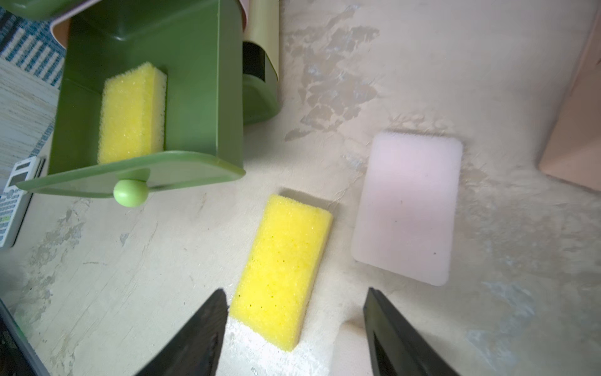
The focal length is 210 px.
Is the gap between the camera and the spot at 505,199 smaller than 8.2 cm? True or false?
False.

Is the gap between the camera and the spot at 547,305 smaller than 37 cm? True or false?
True.

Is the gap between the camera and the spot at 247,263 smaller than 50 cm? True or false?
True.

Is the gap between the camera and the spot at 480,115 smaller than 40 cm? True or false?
True.

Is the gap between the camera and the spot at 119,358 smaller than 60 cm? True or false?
True.

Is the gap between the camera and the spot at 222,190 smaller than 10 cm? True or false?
False.

